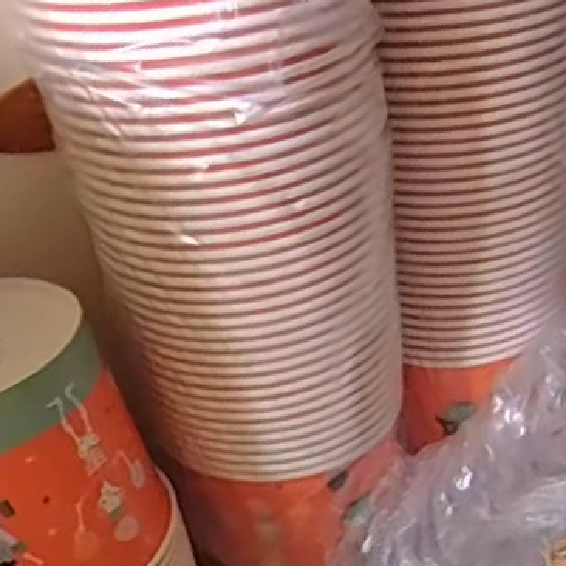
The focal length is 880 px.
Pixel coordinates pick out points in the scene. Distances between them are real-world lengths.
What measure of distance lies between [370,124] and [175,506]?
0.829 ft

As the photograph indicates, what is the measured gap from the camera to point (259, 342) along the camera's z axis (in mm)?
462

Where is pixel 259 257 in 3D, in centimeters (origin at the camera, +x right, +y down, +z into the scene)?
(-1.1, -1.1, 44.4)

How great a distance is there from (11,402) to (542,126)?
0.334 meters

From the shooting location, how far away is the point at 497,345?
59.1cm

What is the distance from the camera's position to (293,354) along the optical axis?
1.539ft

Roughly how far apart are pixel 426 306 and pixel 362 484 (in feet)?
0.405

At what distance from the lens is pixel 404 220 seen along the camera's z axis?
54.5cm

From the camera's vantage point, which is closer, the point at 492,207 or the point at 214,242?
the point at 214,242

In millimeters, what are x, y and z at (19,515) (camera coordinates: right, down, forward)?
(-127, 113, 420)

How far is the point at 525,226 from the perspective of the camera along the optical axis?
55.0cm

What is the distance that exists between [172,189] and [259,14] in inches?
3.50

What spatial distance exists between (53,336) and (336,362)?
0.149m

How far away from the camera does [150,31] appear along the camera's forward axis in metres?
0.394

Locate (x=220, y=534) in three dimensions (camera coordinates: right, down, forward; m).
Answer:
(-0.040, 0.162, 0.551)

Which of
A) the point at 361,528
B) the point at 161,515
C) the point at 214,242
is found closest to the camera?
the point at 214,242

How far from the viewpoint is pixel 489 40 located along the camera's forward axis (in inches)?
19.43

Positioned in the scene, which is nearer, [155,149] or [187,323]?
[155,149]

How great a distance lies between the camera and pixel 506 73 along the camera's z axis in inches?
19.77

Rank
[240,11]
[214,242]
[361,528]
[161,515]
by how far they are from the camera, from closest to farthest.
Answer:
[240,11]
[214,242]
[161,515]
[361,528]

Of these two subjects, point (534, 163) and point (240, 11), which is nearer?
point (240, 11)

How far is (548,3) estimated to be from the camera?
0.493 meters

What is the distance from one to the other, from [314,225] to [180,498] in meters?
0.205
